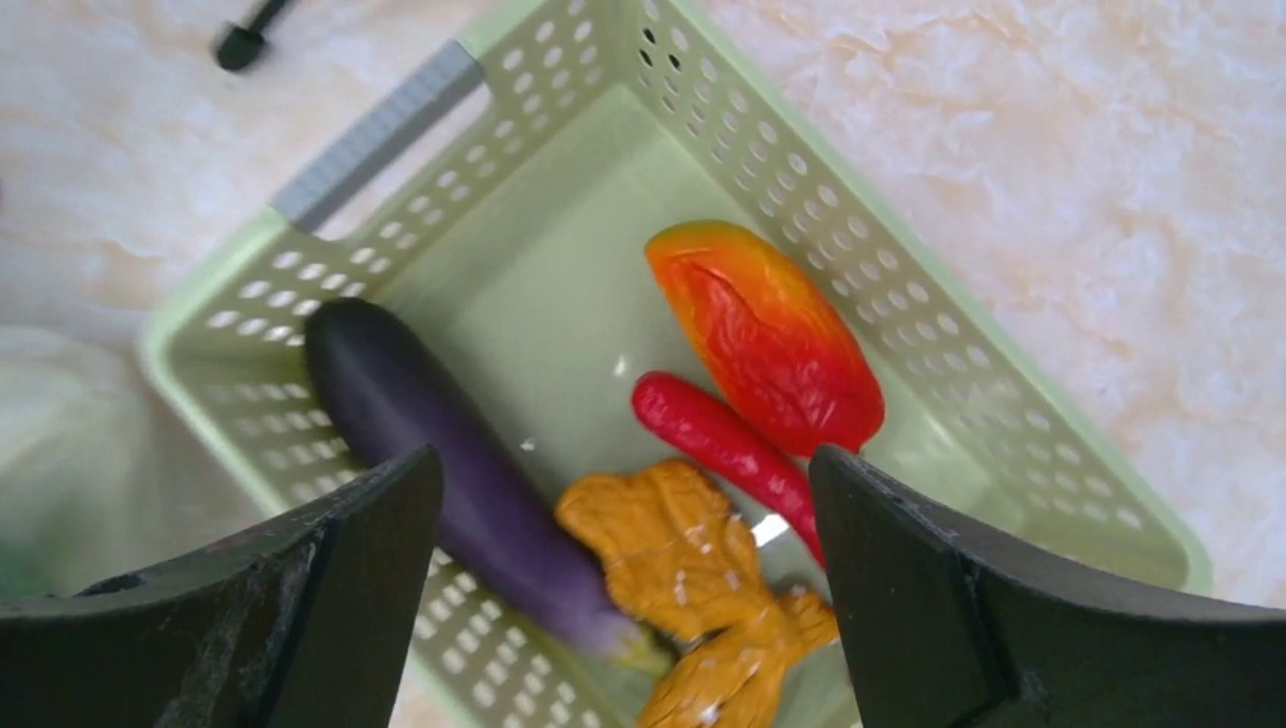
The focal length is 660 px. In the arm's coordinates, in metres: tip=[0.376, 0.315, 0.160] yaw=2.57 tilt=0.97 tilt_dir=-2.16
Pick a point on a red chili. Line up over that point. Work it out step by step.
Red chili: pixel (684, 416)
Spot straight below the gripper: (622, 447)
Error right in the picture ~ 0.024 m
Error up in the picture ~ 0.013 m
Picture right, in the arm's axes = (cos(yaw), sin(yaw)) = (cos(2.57), sin(2.57)) = (-0.841, 0.541)
Picture up, in the arm's axes = (-sin(yaw), cos(yaw)) = (-0.541, -0.841)
Move = error right * picture right + error up * picture up = 0.024 * (-0.841, 0.541) + 0.013 * (-0.541, -0.841) = (-0.027, 0.002) m
Goal = tip + move = (0.376, 0.315) + (-0.027, 0.002) = (0.349, 0.317) m
Length of the move = sqrt((-0.027)**2 + 0.002**2) = 0.027 m
Lined up before moving (within 0.02 m)? 0.027 >= 0.02, so no
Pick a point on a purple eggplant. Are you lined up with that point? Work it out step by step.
Purple eggplant: pixel (390, 395)
Spot straight below the gripper: (622, 447)
Error right in the picture ~ -0.086 m
Error up in the picture ~ 0.019 m
Picture right, in the arm's axes = (cos(yaw), sin(yaw)) = (cos(2.57), sin(2.57)) = (-0.841, 0.541)
Picture up, in the arm's axes = (-sin(yaw), cos(yaw)) = (-0.541, -0.841)
Move = error right * picture right + error up * picture up = -0.086 * (-0.841, 0.541) + 0.019 * (-0.541, -0.841) = (0.062, -0.063) m
Goal = tip + move = (0.376, 0.315) + (0.062, -0.063) = (0.438, 0.252) m
Length of the move = sqrt(0.062**2 + (-0.063)**2) = 0.088 m
Lined up (within 0.02 m)? 0.088 >= 0.02, so no
